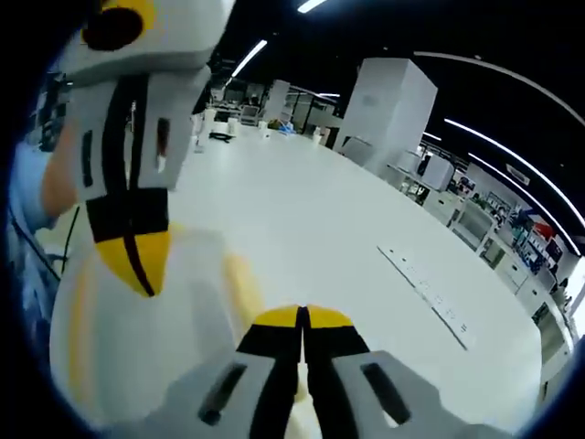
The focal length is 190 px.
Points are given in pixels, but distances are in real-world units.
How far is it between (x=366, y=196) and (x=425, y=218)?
30.4 centimetres

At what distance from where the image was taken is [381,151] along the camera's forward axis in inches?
101.76

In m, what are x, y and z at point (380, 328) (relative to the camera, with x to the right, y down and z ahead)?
(0.100, 0.139, 0.209)

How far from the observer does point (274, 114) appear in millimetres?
5340

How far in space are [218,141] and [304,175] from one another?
1.551ft

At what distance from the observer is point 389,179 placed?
291.6 centimetres

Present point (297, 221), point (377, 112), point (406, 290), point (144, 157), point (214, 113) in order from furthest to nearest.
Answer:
1. point (377, 112)
2. point (214, 113)
3. point (297, 221)
4. point (406, 290)
5. point (144, 157)

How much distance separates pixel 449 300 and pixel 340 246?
264mm

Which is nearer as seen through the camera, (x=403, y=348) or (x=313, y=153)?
(x=403, y=348)

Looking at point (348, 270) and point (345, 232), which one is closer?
point (348, 270)

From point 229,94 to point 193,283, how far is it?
21.443 feet

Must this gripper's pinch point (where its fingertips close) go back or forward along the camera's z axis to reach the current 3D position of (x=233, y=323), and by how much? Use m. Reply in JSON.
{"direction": "forward", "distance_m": 0.041}

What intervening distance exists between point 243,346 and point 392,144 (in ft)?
10.396

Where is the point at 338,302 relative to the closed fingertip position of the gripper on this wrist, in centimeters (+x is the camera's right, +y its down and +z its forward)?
(3.5, 4.9, 10.6)

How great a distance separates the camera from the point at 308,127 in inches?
214.52

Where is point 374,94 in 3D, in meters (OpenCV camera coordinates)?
(1.161, -2.091, 2.501)

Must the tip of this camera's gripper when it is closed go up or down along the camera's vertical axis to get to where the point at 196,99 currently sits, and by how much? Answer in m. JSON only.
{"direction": "up", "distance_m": 0.112}

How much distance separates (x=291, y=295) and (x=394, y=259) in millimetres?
244

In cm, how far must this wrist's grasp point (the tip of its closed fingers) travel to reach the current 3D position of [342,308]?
11.9

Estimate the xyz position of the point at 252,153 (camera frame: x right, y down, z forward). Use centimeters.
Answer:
(-20.7, -28.1, 73.2)

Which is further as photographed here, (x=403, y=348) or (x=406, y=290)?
(x=406, y=290)

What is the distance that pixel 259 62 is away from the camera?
159.42 inches

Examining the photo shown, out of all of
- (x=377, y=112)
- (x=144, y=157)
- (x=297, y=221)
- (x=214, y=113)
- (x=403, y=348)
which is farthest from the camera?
(x=377, y=112)

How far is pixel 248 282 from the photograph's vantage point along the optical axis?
0.221 metres

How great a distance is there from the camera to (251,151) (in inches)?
29.49

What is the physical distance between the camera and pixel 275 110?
207.16 inches

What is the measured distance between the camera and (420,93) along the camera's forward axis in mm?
2239
